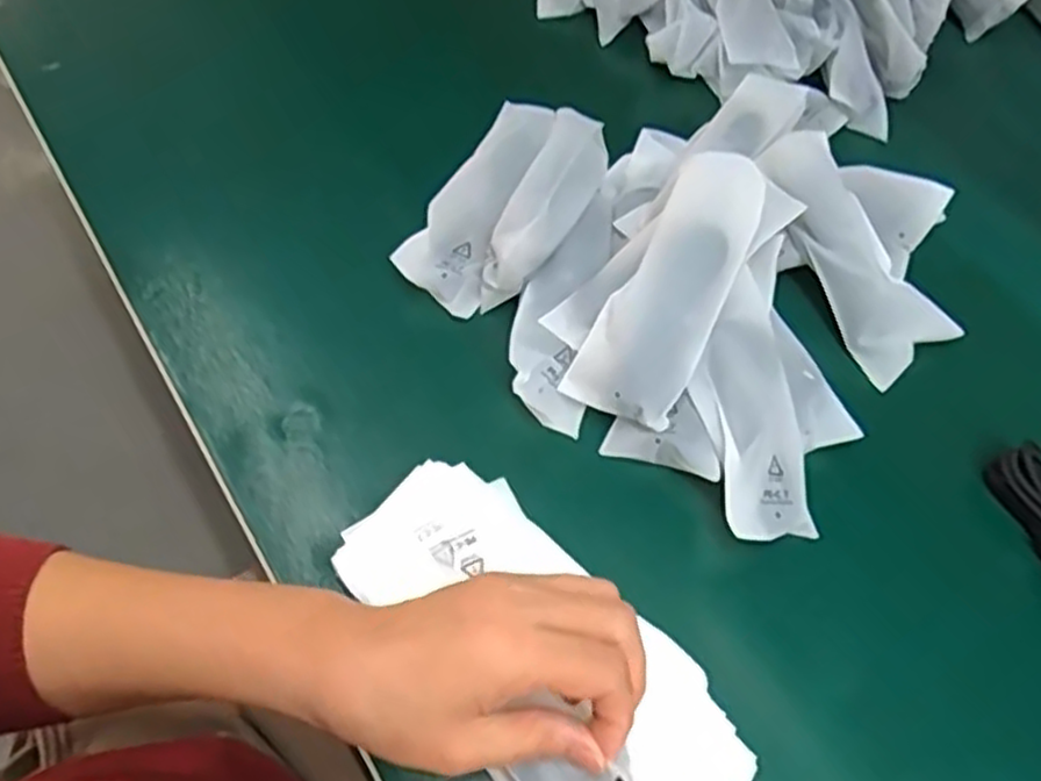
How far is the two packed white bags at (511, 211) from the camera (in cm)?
48.8
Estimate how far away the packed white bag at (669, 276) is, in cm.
43.6
